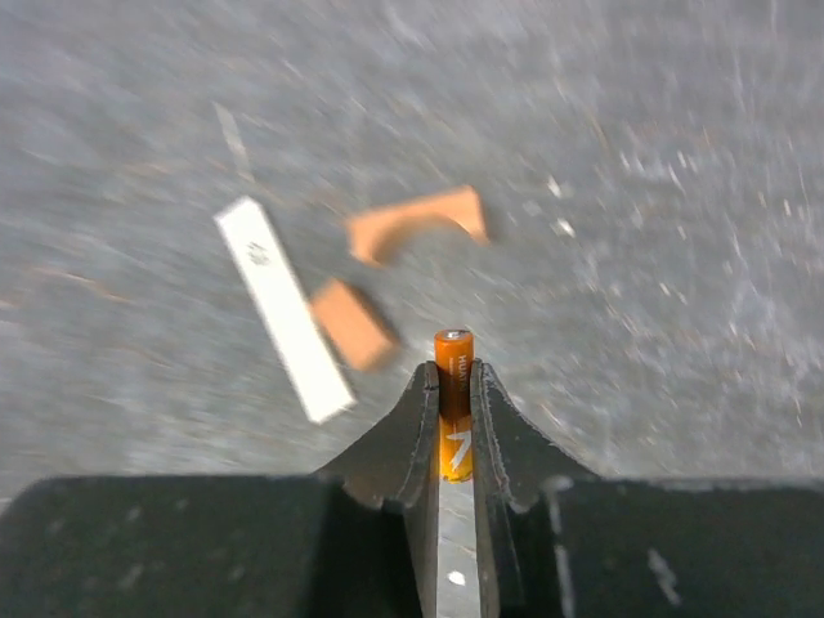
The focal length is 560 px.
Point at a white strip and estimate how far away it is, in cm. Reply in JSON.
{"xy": [265, 269], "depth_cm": 35.6}
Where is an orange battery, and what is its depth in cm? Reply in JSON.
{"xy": [451, 340], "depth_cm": 14.8}
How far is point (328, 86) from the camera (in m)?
0.37
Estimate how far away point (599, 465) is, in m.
0.30
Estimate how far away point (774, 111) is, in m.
0.31
